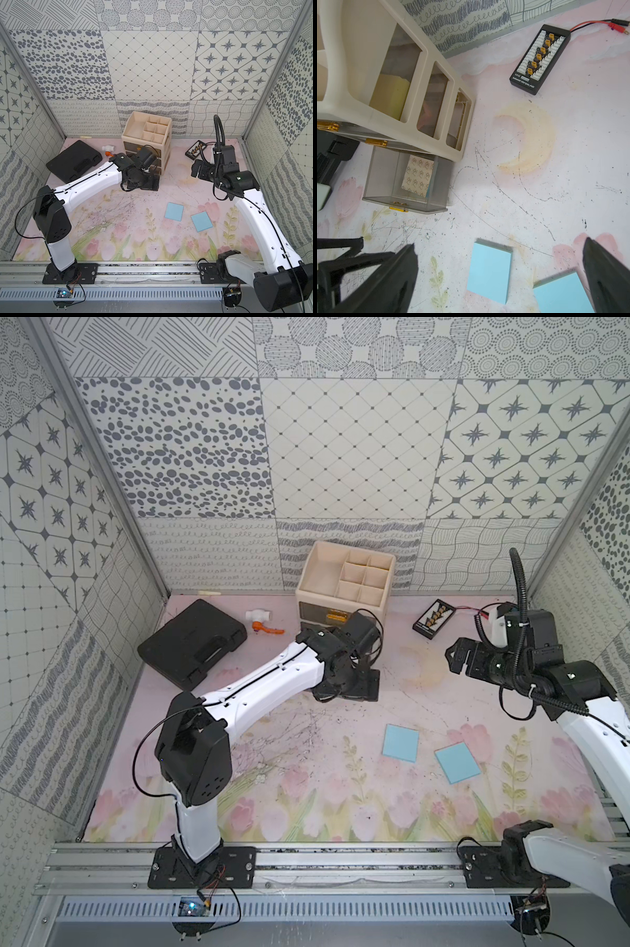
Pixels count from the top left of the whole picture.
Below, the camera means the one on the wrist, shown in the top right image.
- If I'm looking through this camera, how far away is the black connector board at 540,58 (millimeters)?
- Roughly 358mm from the viewpoint.
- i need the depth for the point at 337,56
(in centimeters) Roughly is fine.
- It's 19cm away.
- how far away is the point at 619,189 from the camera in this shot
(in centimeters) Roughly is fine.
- The depth is 26cm.
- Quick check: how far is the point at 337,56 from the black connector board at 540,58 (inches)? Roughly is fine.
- About 13in apart.
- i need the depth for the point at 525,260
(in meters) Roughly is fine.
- 0.31m or so.
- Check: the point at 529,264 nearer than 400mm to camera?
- yes
